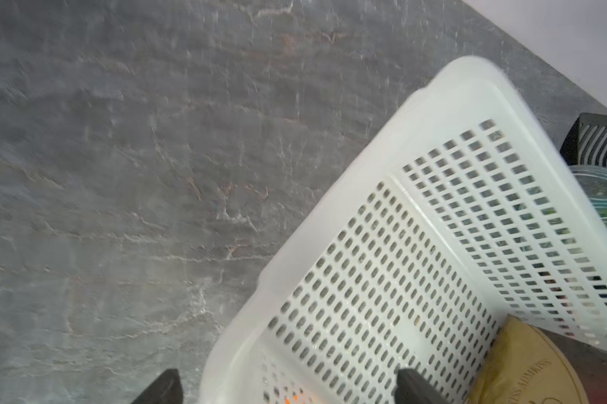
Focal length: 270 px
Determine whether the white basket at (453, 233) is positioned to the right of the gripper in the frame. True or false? True
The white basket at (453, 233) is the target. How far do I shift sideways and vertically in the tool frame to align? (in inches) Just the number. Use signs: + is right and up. 6.1, -0.9
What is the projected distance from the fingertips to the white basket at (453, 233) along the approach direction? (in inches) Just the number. 6.1
